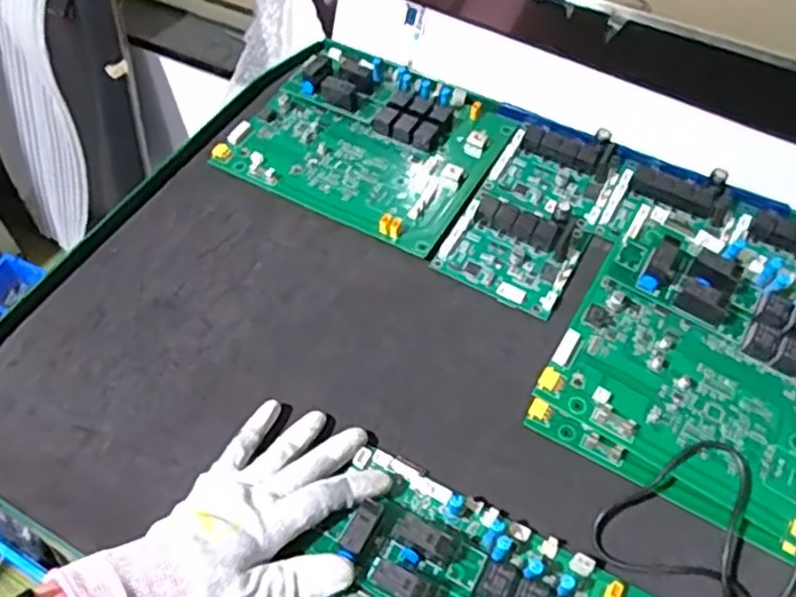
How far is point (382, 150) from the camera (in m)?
0.553
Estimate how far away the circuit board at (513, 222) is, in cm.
53.4
